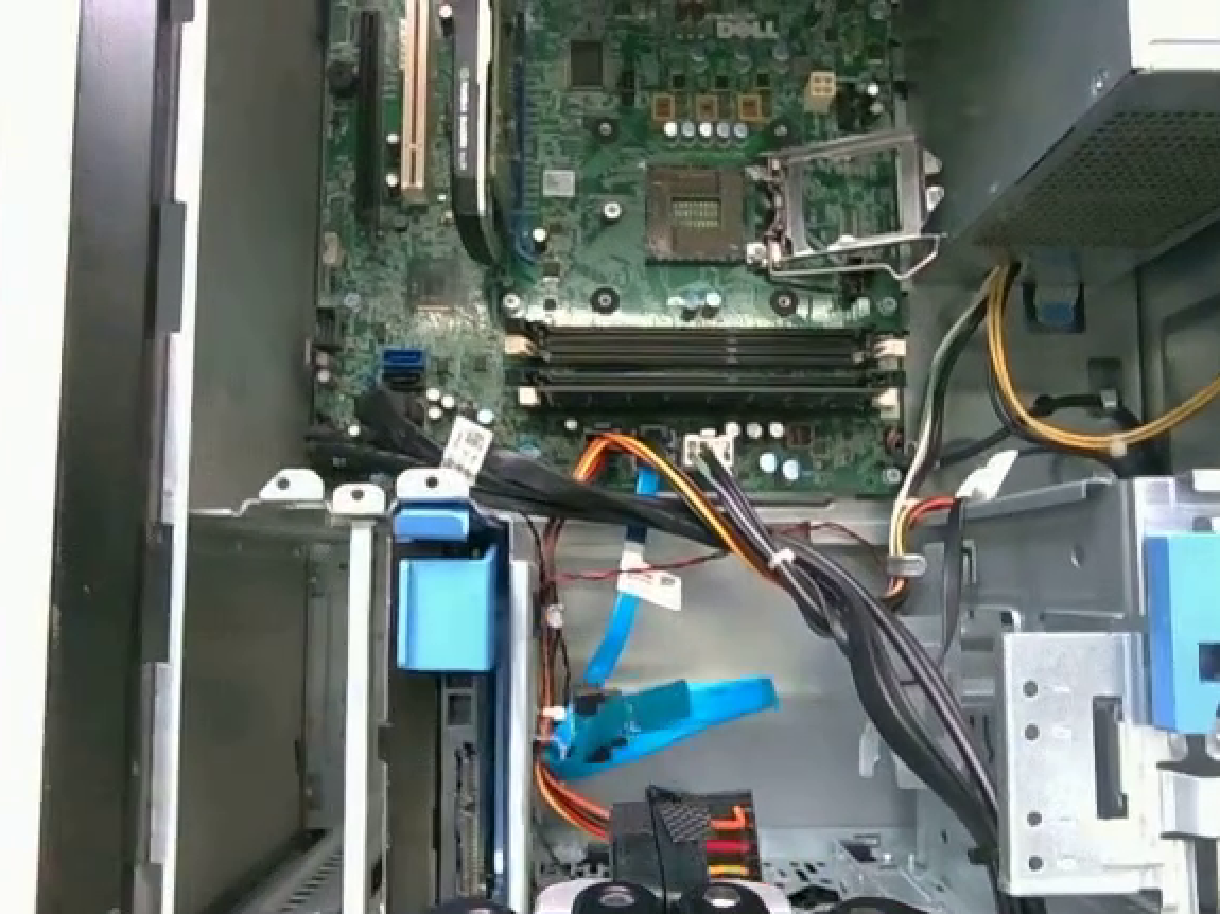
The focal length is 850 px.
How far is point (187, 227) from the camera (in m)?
0.196
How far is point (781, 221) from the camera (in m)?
0.348
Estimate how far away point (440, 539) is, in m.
0.204
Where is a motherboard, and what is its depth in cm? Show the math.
Position in the image: (612, 213)
Opposite edges: (321, 249), (930, 249)
Size in pixels = 930 - 321 = 609 px
True size: about 24.8 cm
Depth = focal length * true size / size in pixels = 850 * 24.8 / 609 = 34.6 cm
